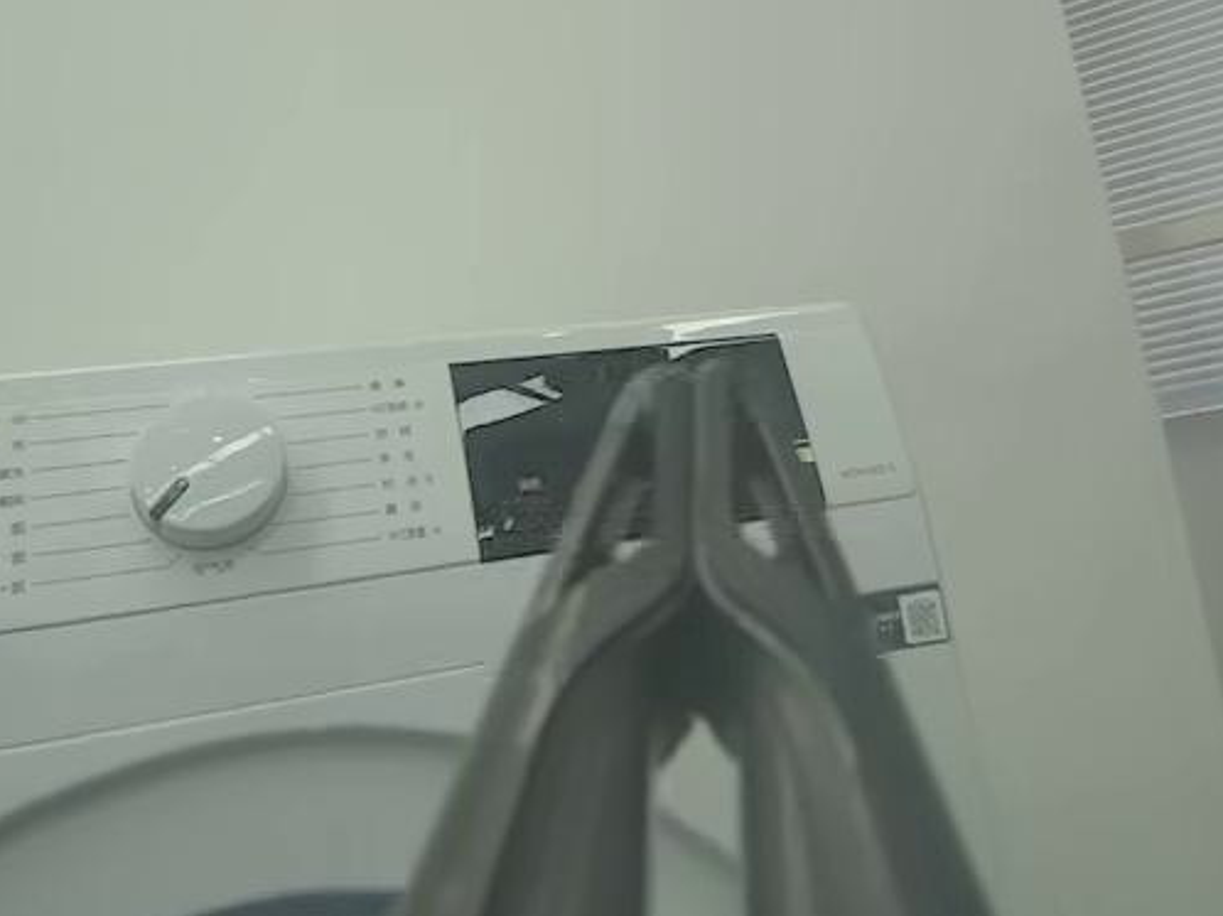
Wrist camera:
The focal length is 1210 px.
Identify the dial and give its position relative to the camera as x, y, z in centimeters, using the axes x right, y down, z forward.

(-18.4, 4.2, 44.3)

